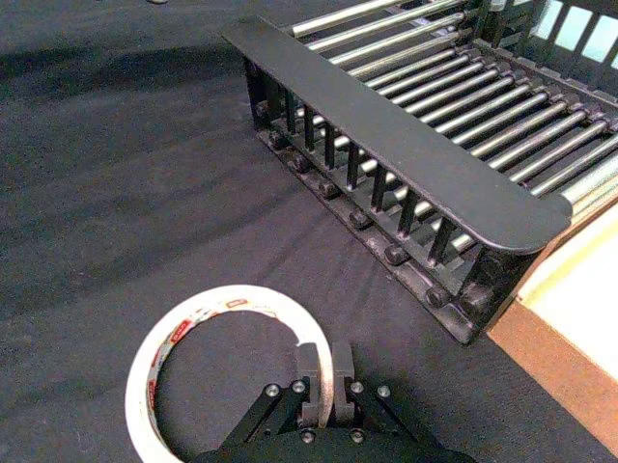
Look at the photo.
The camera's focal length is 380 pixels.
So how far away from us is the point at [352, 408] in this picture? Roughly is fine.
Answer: 15 cm
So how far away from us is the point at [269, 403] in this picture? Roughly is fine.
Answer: 15 cm
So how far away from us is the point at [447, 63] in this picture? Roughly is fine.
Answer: 34 cm
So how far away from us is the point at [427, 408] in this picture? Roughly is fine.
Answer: 17 cm
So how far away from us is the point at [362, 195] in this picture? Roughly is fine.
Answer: 23 cm
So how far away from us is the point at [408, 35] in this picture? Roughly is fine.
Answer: 31 cm
